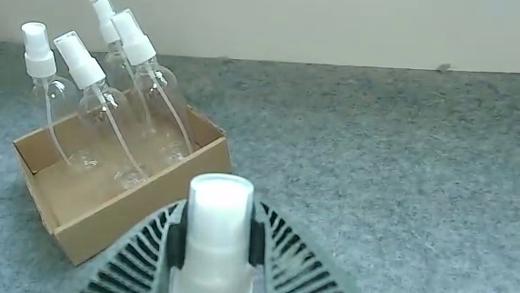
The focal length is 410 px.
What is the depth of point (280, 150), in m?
0.387
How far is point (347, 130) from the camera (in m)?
0.396
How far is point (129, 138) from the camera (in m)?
0.338
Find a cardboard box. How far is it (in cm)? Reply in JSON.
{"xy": [86, 222], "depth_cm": 29.8}
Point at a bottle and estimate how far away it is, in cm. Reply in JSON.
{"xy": [103, 109], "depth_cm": 32.6}
